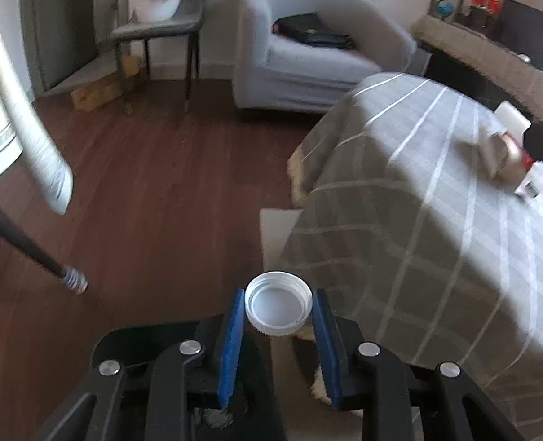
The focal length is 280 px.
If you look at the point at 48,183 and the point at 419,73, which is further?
the point at 419,73

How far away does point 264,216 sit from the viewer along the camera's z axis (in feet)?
2.701

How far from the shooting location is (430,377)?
64 millimetres

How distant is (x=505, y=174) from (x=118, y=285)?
769mm

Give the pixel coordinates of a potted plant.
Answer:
(164, 14)

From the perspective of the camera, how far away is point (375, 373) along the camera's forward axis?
0.065 metres

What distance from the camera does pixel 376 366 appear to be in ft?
0.219

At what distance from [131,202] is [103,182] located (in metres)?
0.173

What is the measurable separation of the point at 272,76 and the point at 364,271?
926 mm

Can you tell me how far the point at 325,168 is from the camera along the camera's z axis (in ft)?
0.809

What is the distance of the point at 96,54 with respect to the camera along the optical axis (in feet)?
6.177

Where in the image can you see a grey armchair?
(316,55)

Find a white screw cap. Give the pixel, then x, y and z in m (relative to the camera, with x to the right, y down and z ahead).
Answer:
(278, 304), at (0.003, 0.038, 0.122)

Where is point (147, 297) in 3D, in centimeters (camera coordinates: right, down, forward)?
(-30.3, 18.8, 61.0)

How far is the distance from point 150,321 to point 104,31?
2736mm

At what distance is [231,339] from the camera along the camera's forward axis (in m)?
0.085

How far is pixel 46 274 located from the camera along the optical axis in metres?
0.588

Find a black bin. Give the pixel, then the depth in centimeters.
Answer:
[209,418], 42.9 centimeters

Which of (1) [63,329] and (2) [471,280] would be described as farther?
(1) [63,329]

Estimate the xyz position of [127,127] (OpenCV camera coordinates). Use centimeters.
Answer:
(-65.0, -42.0, 107.8)

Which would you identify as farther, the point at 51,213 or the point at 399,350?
the point at 51,213
